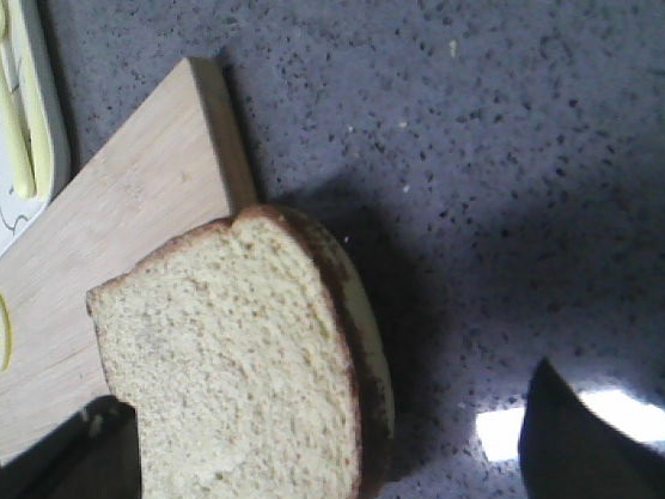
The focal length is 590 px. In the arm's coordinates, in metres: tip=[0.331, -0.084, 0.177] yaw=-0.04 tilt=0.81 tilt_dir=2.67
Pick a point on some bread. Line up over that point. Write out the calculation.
Bread: pixel (238, 338)
Going straight down, the gripper lands at: (498, 373)
Error right in the picture: about -0.074 m
Error up in the picture: about 0.007 m
Picture right, in the arm's axes = (cos(yaw), sin(yaw)) = (cos(-0.04), sin(-0.04)) = (0.999, -0.040)
Picture up, in the arm's axes = (-sin(yaw), cos(yaw)) = (0.040, 0.999)
Move = error right * picture right + error up * picture up = -0.074 * (0.999, -0.040) + 0.007 * (0.040, 0.999) = (-0.074, 0.010) m
New position = tip + move = (0.331, -0.084) + (-0.074, 0.010) = (0.257, -0.074) m
Distance to move = sqrt((-0.074)^2 + 0.010^2) = 0.075 m
Already lined up (within 0.02 m)? 0.075 >= 0.02, so no
